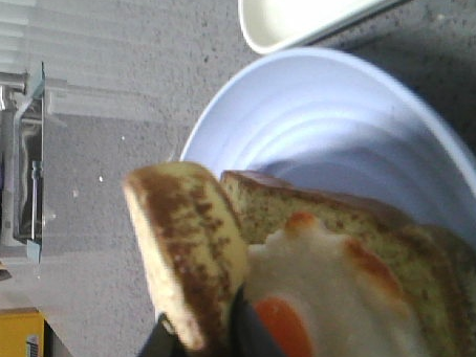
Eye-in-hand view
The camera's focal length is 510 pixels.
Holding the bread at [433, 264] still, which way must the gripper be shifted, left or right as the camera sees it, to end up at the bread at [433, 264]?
Right.
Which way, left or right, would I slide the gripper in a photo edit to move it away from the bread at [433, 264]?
Left.
